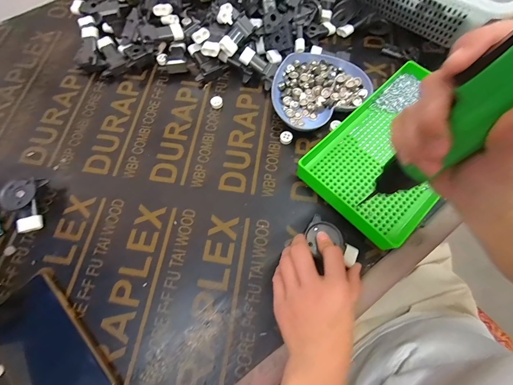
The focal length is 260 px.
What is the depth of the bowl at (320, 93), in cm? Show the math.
Endpoints: (270, 90), (373, 90)
Physical size ≈ 15.5 cm
Size in the image = 373 − 270 = 103 px
Depth = focal length × physical size ÷ size in the image = 260 × 15.5 ÷ 103 = 39.1 cm
